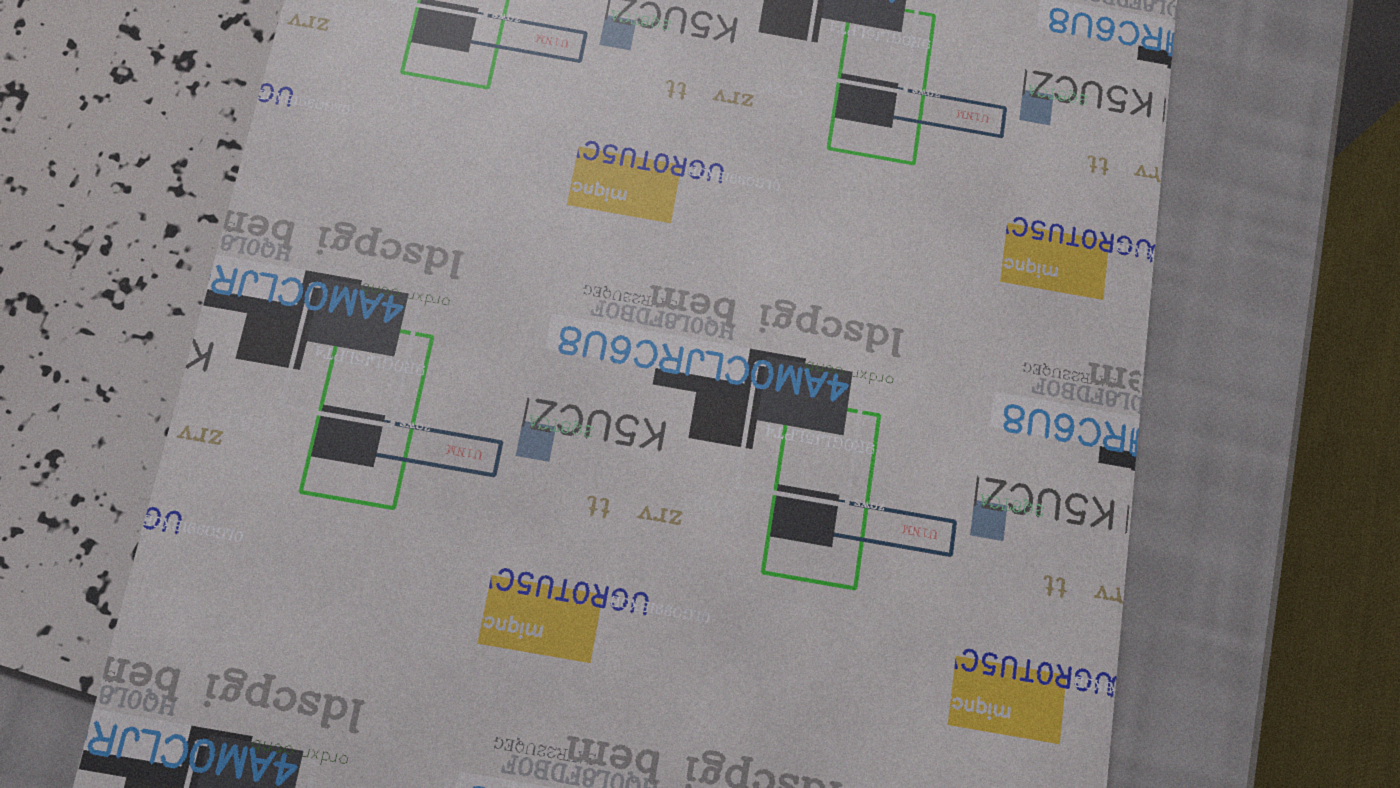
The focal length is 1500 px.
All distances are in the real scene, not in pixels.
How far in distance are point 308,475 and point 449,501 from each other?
2.2 centimetres

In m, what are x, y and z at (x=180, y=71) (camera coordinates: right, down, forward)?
(-0.093, -0.058, 0.270)

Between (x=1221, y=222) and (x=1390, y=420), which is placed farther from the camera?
(x=1390, y=420)

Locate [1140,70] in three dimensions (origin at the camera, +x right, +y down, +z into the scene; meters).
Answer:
(0.077, -0.056, 0.262)

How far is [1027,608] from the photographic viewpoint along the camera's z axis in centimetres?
23.6

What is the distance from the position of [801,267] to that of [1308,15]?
0.120m

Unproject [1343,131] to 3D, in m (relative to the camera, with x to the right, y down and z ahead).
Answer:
(0.503, -0.205, 1.175)

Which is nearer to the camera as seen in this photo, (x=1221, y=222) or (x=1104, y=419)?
(x=1104, y=419)

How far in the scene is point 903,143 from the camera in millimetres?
256

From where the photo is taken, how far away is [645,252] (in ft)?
0.813

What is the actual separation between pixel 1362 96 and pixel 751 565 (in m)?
1.110

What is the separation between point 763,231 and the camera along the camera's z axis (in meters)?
0.250

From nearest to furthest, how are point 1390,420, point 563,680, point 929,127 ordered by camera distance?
1. point 563,680
2. point 929,127
3. point 1390,420

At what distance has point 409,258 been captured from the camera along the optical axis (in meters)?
0.245

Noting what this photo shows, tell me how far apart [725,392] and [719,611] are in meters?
0.035

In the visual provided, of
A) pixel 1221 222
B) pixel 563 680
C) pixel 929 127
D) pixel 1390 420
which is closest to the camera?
pixel 563 680

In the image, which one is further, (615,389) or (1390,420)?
(1390,420)

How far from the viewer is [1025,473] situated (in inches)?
9.52

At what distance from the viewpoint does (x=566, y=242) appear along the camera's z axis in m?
0.247

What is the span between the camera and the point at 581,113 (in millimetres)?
254

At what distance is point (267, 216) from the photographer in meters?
0.245

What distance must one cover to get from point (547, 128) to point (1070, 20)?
0.094m
